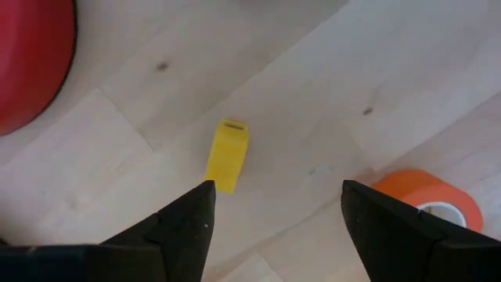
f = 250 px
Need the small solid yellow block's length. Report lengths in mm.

39

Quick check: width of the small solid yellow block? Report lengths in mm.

17

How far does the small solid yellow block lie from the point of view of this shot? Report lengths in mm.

122

